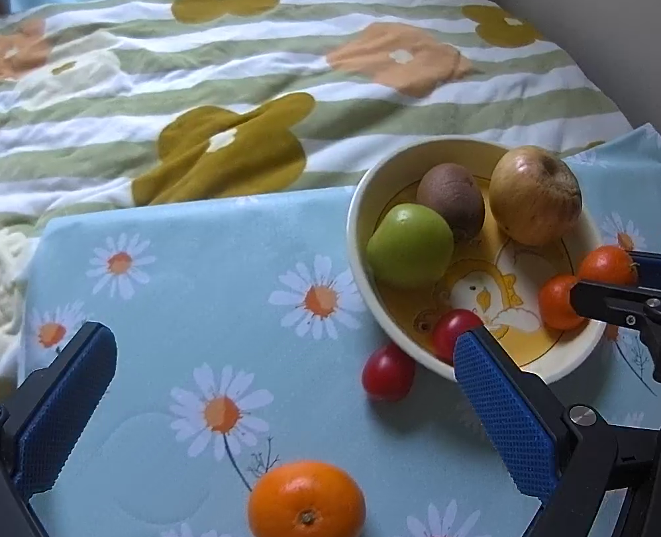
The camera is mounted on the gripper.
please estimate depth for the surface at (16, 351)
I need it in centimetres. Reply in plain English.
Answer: The distance from the camera to the surface at (16, 351) is 40.5 centimeters.
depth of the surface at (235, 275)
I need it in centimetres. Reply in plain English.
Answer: The image puts the surface at (235, 275) at a depth of 27.2 centimeters.
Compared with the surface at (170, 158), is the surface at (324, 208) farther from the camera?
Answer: no
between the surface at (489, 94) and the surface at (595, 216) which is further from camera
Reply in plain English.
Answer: Of the surface at (489, 94) and the surface at (595, 216), the camera is farther from the surface at (489, 94).
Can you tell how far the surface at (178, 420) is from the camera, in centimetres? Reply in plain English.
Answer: The distance between the lens and the surface at (178, 420) is 22.0 centimeters.
